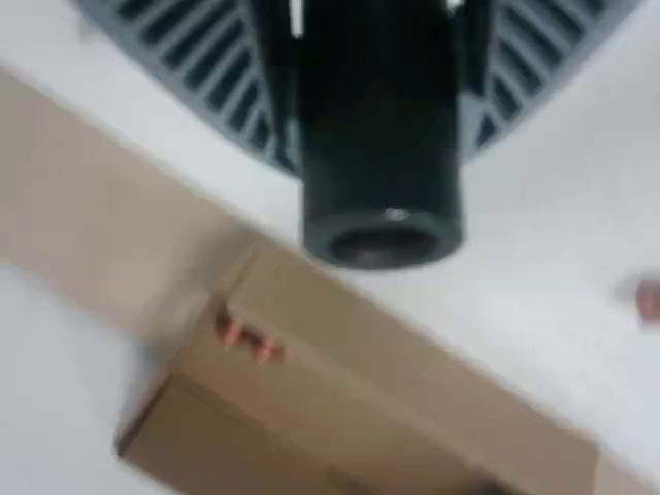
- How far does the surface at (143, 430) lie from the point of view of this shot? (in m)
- The depth is 0.283 m.
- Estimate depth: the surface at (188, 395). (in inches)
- Around 12.0 in.
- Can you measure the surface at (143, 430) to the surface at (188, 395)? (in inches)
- It's about 1.3 in.
